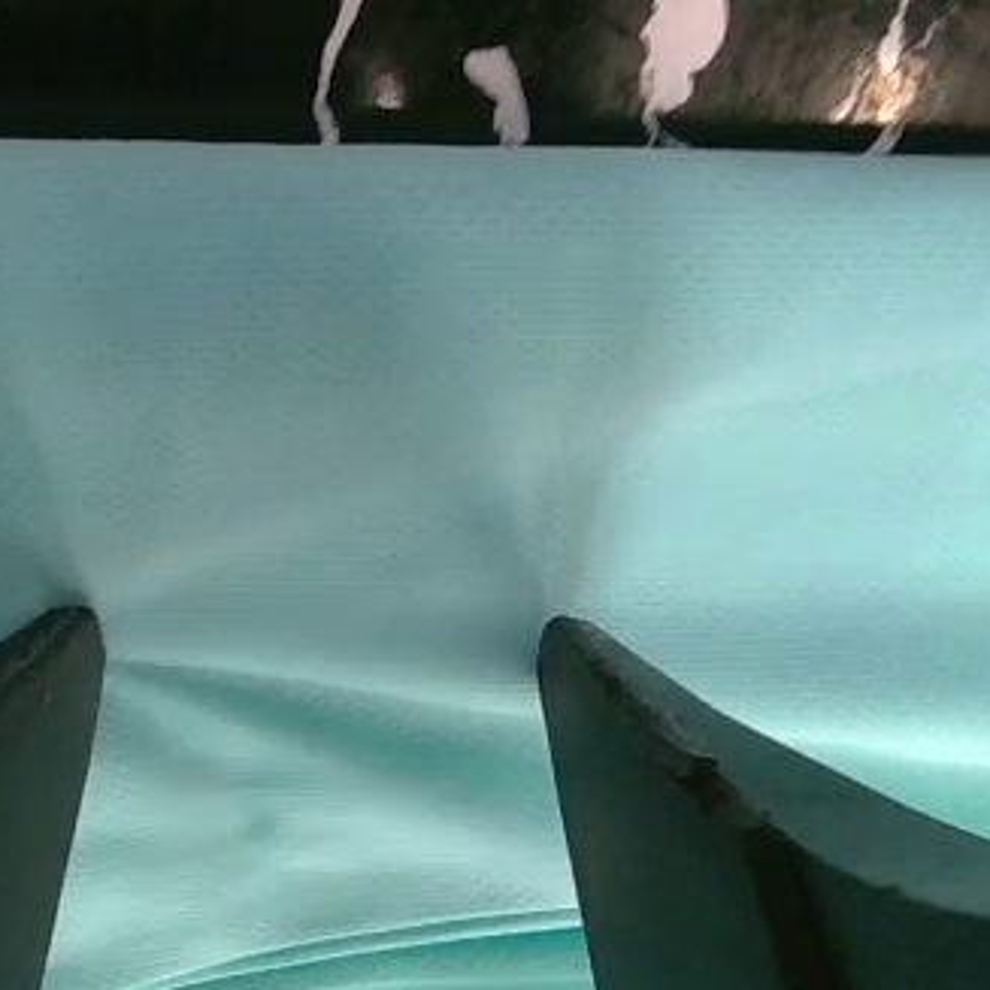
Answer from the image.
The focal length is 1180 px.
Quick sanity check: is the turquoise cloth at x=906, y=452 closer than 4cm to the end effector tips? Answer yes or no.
no

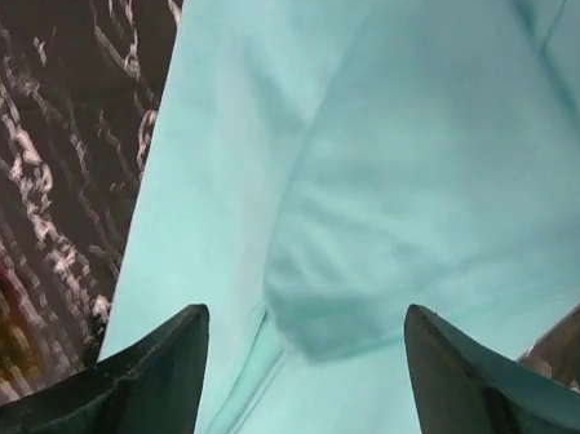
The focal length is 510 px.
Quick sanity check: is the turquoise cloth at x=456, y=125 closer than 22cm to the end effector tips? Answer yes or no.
yes

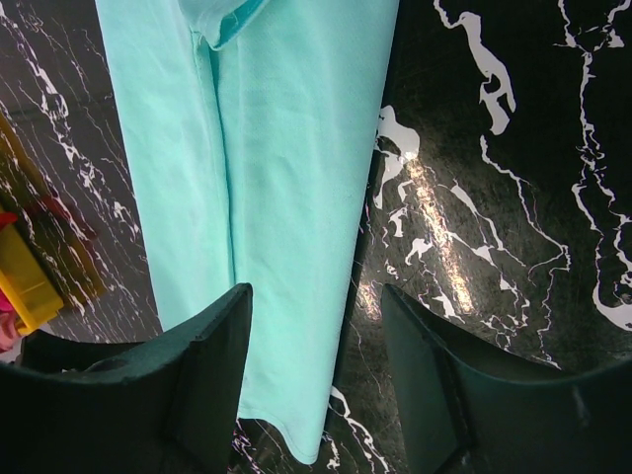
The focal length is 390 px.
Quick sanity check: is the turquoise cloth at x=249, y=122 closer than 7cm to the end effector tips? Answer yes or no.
no

